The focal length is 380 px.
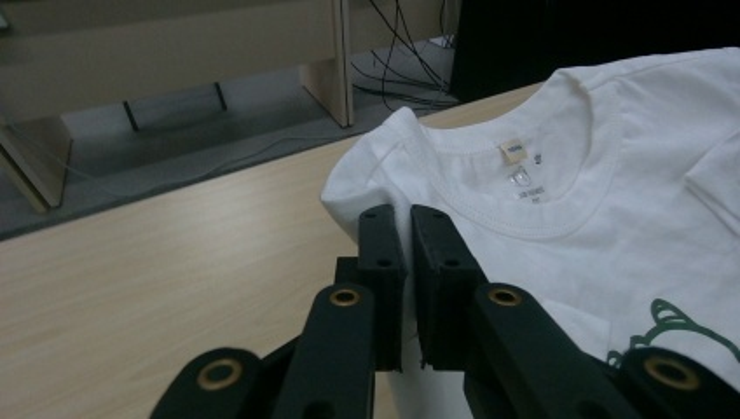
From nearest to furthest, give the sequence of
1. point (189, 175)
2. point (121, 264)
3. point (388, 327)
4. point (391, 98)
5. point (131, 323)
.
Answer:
point (388, 327), point (131, 323), point (121, 264), point (189, 175), point (391, 98)

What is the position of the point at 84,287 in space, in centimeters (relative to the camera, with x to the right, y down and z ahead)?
(-20.1, 5.4, 26.4)

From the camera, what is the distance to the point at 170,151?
1725 mm

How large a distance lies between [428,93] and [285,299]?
1.980 metres

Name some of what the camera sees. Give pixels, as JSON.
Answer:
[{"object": "collar", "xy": [524, 187]}]

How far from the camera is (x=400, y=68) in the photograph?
2294 millimetres

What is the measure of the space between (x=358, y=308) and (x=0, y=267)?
345mm

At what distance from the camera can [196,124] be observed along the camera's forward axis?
1.907m

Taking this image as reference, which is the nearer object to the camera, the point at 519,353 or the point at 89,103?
the point at 519,353

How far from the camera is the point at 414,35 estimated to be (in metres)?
2.029

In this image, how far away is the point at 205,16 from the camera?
1361mm

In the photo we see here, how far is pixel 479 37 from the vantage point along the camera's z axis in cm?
166.2

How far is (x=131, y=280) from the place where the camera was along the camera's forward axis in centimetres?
26.8

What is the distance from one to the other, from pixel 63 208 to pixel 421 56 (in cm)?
193.1

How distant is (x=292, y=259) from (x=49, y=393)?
0.504 ft

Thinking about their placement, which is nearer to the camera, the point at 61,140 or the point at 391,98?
the point at 61,140

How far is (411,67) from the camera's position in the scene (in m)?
2.295

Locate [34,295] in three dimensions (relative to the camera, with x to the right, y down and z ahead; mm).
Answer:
(-232, 59, 259)
